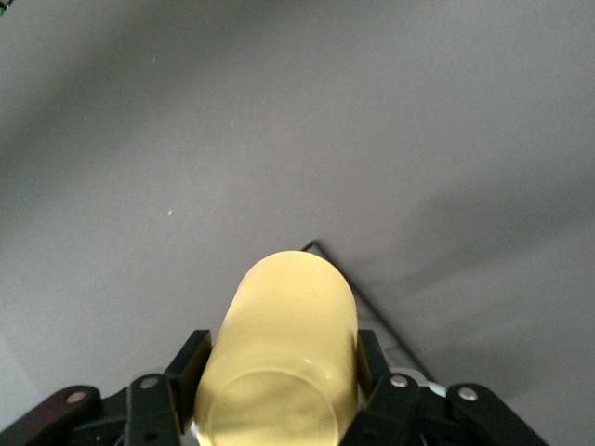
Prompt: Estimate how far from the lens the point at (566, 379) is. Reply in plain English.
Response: Seen from the camera, the point at (566, 379) lies at a depth of 0.36 metres.

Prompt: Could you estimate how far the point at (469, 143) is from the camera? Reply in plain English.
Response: From where the picture was taken, the point at (469, 143) is about 0.34 metres away.

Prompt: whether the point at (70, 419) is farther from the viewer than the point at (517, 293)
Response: No

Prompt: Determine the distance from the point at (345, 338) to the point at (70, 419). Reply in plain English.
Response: The point at (70, 419) lies at a distance from the point at (345, 338) of about 0.09 metres.

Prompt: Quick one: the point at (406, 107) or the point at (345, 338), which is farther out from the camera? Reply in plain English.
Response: Of the point at (345, 338) and the point at (406, 107), the one sitting further away is the point at (406, 107).

